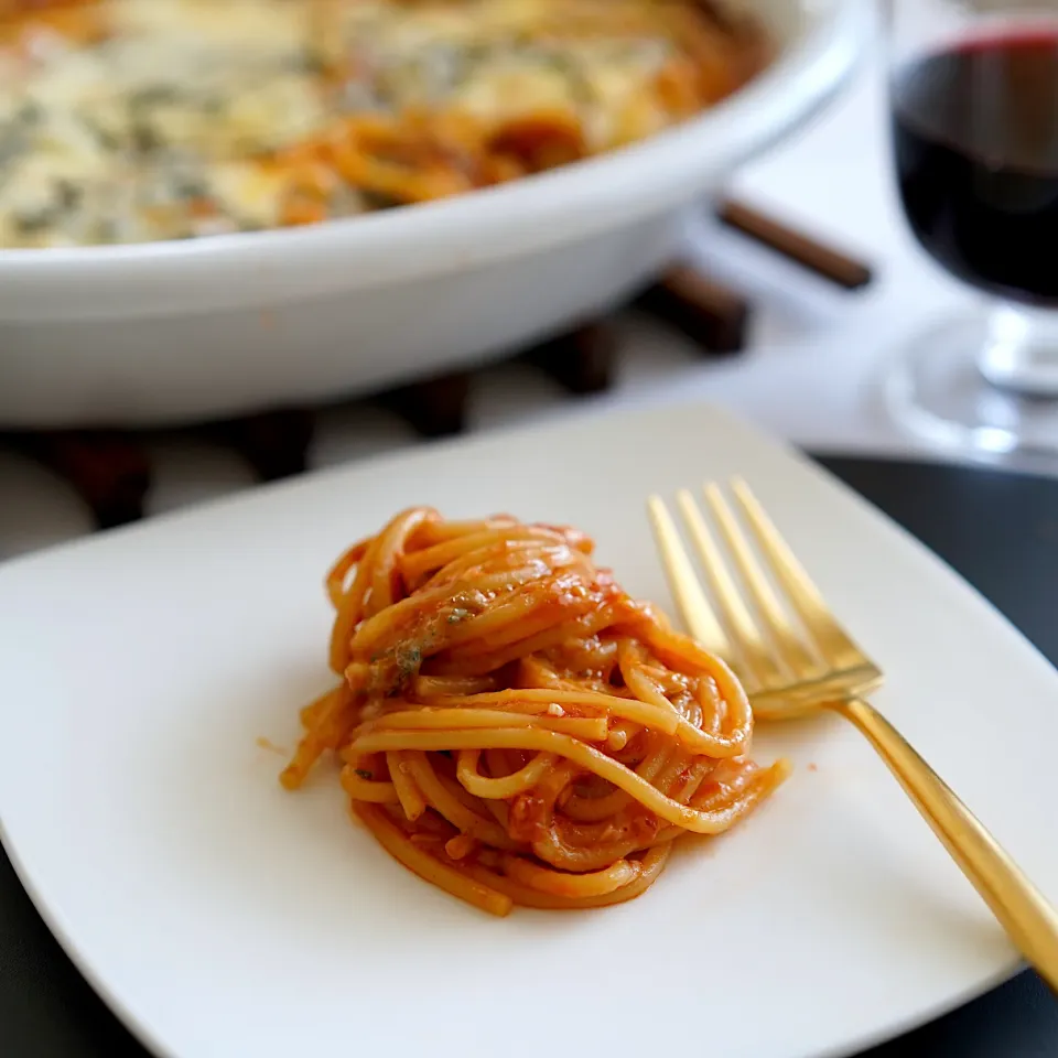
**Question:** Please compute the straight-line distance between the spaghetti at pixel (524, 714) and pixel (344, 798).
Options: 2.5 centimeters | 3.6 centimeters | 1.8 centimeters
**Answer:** 3.6 centimeters

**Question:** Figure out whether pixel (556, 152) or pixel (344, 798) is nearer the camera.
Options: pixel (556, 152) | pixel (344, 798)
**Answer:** pixel (344, 798)

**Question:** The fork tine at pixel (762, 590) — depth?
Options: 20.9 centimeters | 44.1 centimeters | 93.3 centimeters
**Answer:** 44.1 centimeters

